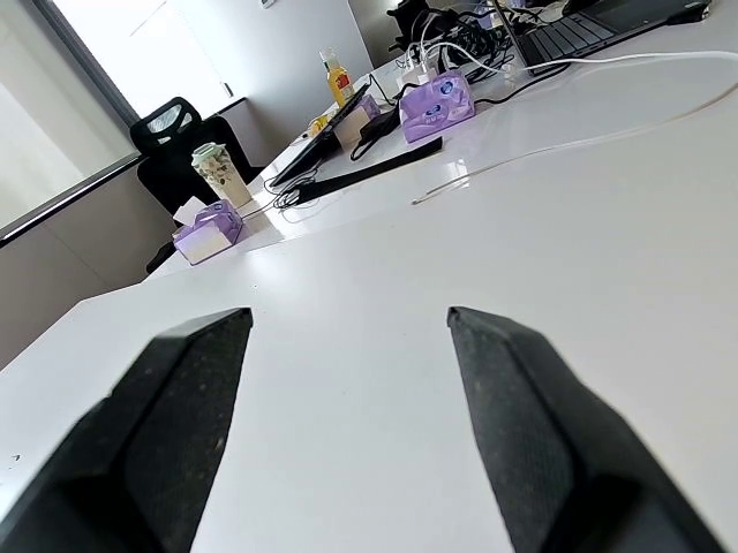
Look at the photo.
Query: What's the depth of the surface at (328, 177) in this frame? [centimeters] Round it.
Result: 69 centimeters
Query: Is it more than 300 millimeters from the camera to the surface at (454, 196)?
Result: yes
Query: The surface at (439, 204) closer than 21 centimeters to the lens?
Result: no
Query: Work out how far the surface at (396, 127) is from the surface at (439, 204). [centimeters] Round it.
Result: 43 centimeters
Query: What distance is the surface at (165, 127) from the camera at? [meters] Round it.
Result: 1.58 meters
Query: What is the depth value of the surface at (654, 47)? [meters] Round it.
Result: 0.46 meters
